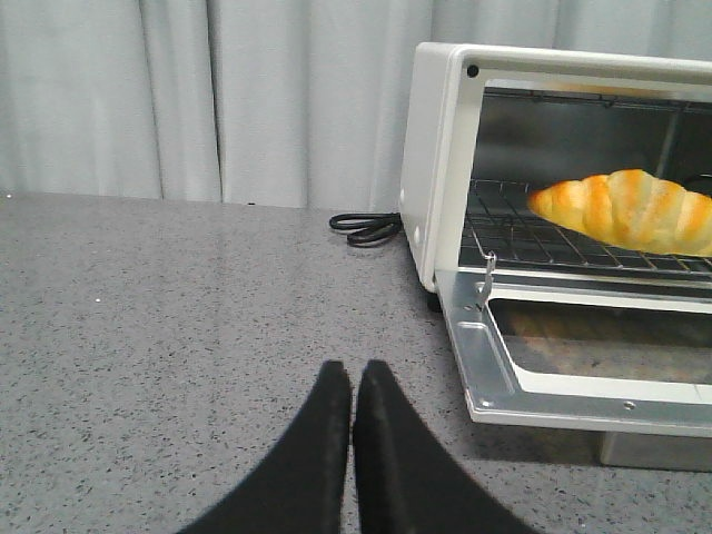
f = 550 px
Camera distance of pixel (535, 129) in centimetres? 55.7cm
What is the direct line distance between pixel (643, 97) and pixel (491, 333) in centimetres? 20.3cm
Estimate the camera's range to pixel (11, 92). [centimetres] 64.2cm
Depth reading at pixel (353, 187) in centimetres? 68.7cm
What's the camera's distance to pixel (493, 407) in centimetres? 27.6cm
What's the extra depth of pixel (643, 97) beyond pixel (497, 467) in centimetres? 10.0cm
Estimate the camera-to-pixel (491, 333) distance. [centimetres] 34.0cm
